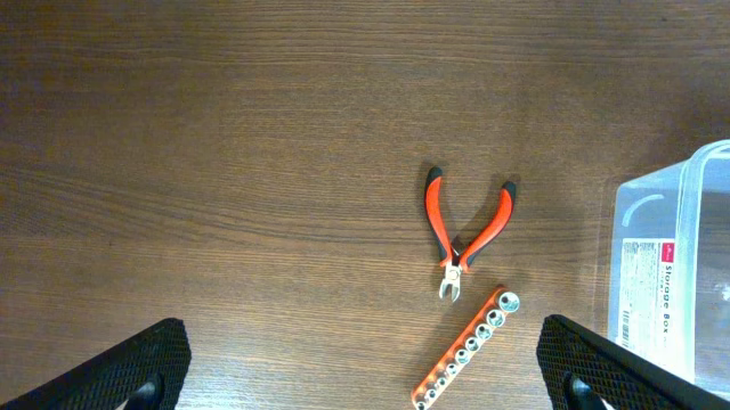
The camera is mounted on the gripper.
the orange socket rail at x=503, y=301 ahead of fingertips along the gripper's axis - 16 cm
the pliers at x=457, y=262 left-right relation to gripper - right
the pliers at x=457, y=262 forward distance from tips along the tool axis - 18 cm
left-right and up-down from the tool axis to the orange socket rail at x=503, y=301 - 11 cm to the right; 13 cm down
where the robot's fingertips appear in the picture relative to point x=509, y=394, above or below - above
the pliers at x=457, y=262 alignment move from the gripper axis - 8 cm to the right; 10 cm down
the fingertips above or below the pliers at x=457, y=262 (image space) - below
